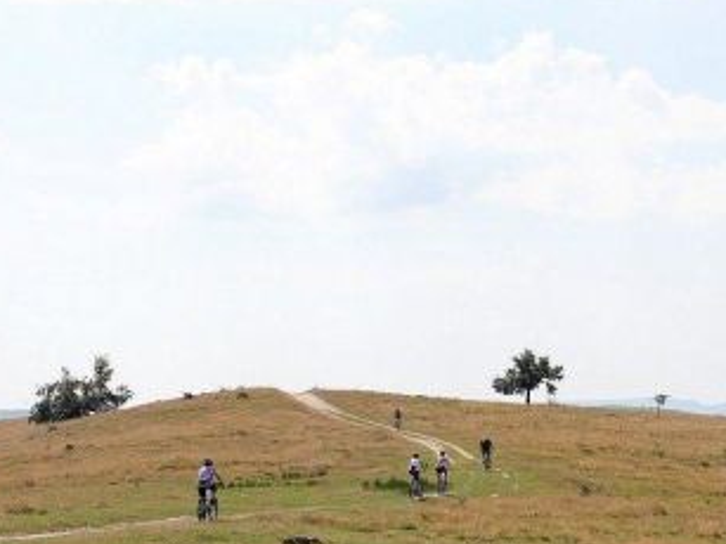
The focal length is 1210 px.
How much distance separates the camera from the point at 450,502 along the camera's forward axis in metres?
49.8

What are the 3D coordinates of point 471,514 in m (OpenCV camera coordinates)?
(4.14, 9.24, 45.28)

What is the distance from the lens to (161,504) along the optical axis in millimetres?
50572

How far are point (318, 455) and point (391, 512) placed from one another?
2576cm

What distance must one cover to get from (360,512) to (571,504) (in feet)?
31.2

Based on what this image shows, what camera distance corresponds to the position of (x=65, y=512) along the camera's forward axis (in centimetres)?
4640

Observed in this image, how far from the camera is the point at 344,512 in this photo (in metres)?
46.4

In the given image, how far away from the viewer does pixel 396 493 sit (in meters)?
56.2

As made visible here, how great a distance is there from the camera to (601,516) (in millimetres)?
46497

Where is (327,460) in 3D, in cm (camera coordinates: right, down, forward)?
(-204, 1089, 6908)

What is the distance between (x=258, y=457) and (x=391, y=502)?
22.4 metres

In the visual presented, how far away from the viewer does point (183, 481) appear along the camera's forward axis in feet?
202

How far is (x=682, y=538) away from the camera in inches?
1602

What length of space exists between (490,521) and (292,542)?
10.6 meters

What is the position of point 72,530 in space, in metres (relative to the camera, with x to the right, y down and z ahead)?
(-9.93, 8.87, 40.93)

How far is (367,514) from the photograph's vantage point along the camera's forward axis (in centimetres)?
4520
